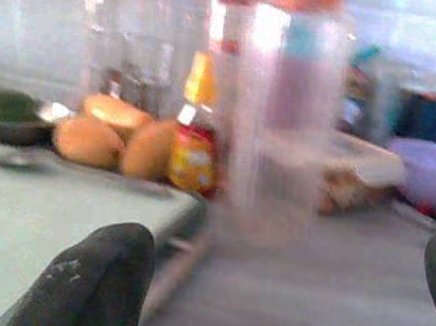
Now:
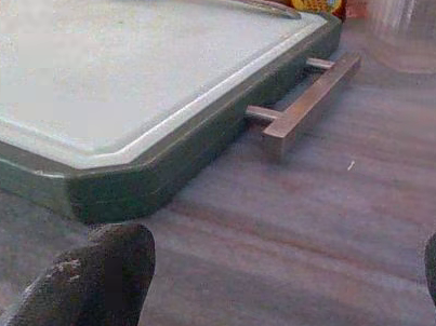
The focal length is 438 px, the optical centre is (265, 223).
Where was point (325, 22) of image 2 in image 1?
[195, 202]
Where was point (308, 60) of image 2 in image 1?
[174, 243]
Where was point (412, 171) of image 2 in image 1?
out of view
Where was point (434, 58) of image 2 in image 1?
[278, 236]
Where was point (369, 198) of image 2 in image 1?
out of view
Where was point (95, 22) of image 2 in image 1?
out of view
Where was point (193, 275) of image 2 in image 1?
out of view
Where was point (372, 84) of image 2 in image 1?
[227, 260]
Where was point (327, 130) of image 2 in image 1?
[181, 309]
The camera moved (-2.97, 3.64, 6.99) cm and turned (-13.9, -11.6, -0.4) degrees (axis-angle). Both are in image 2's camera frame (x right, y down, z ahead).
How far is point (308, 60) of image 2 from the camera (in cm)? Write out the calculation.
In image 1: (174, 243)
Lens distortion: small
Without the rotation = (174, 243) rotated by (13.9, 11.6, 0.4) degrees = (264, 136)
Disparity in y = 136 - 60 = 76 px
Pixels from centre = 136 - 223 = -87 px
Depth = (focal length · move down - pixels from centre · move ahead) / disparity = (438 · 3.64 - (-87) · 6.99) / 76 = (1594.32 - (-608.13)) / 76 = 2202.45 / 76 = 29.0 cm
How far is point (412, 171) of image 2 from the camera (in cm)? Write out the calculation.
In image 1: out of view, so can't triangulate
Estimated depth ≈ 21.5 cm
